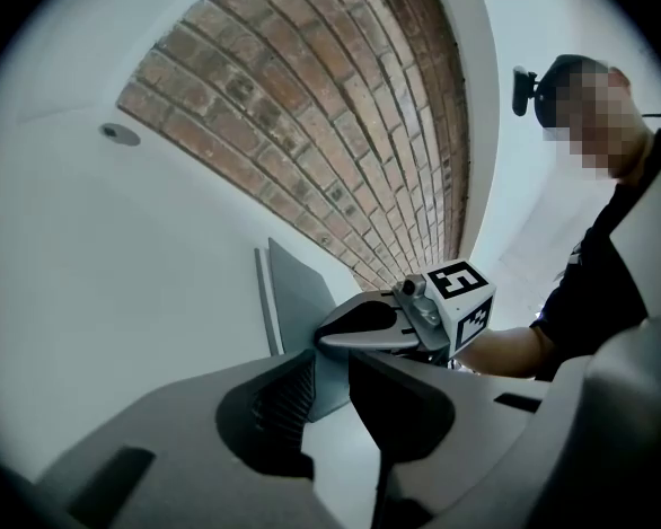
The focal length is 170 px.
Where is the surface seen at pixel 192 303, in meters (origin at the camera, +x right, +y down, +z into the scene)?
(-0.114, 0.033, 0.116)

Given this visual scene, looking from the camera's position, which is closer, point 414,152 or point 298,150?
point 298,150

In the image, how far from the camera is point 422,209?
66.0 centimetres

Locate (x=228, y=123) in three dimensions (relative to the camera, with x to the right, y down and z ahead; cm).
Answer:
(-18.5, -25.7, 22.8)

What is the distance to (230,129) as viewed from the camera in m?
0.24

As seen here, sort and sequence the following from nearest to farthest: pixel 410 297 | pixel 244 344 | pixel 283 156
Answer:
pixel 244 344
pixel 410 297
pixel 283 156

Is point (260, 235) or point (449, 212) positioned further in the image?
point (449, 212)

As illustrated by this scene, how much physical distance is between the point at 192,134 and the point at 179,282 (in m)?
0.29

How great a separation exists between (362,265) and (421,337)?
610 mm

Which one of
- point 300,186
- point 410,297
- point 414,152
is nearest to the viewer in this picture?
point 410,297

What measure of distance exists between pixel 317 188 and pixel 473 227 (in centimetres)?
95.9

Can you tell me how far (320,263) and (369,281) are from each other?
50.4 centimetres

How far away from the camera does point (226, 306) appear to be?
0.15 meters

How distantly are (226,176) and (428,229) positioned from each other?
87.6 centimetres

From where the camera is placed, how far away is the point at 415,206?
0.63 meters

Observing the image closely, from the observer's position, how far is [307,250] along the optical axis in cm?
43.8

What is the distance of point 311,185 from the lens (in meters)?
0.40

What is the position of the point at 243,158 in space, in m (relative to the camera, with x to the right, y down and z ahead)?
(-0.175, -0.212, 0.286)

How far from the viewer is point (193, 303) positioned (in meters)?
0.12

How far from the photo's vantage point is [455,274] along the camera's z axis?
169 millimetres

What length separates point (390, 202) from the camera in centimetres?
55.3

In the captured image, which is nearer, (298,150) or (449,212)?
(298,150)

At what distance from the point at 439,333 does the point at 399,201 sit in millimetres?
533
